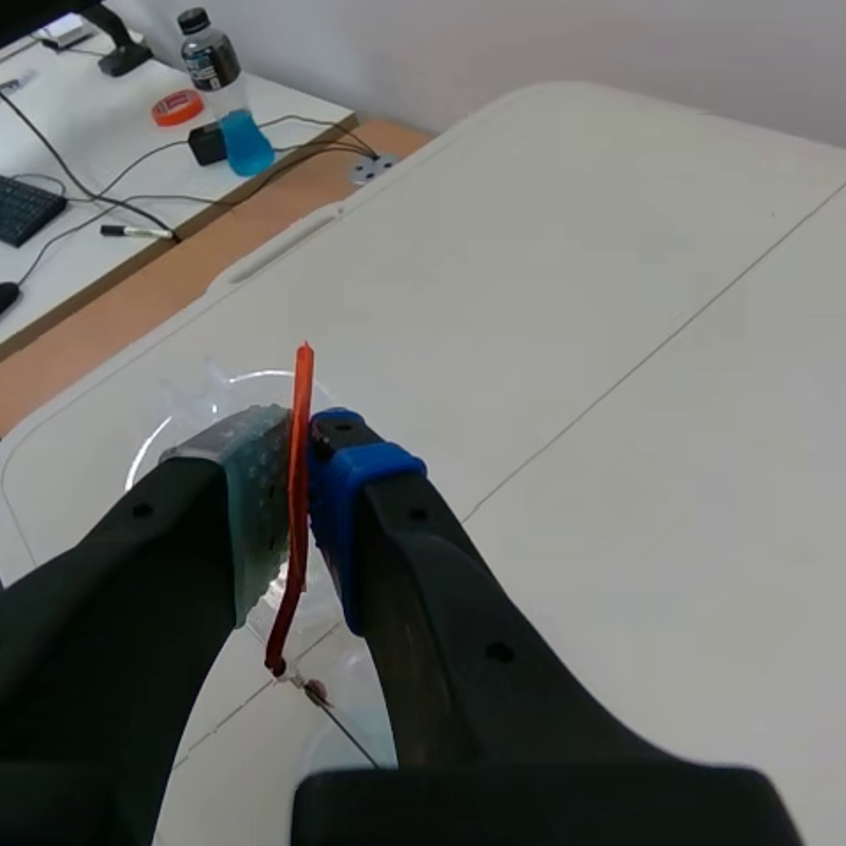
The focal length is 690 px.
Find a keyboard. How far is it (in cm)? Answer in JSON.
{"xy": [11, 210], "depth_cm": 114.2}
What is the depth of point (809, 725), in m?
0.244
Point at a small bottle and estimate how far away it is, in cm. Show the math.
Position in the image: (207, 51)
Edges: (204, 100), (246, 81)
Span in the image = sqrt((246 - 204)^2 + (100 - 81)^2) = 46 px
Physical span ≈ 6.4 cm
Depth = focal length * physical span / span in the image = 690 * 6.4 / 46 = 96.0 cm
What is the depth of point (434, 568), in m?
0.077
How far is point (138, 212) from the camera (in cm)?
104.2
